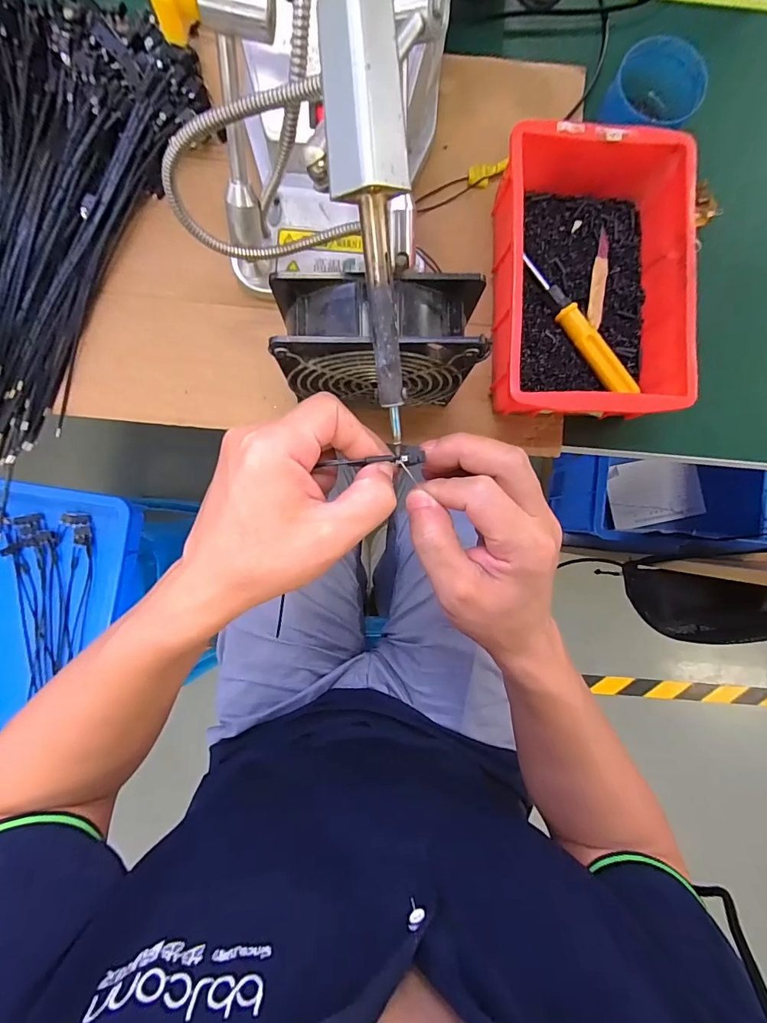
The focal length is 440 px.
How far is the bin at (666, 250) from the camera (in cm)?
32.4
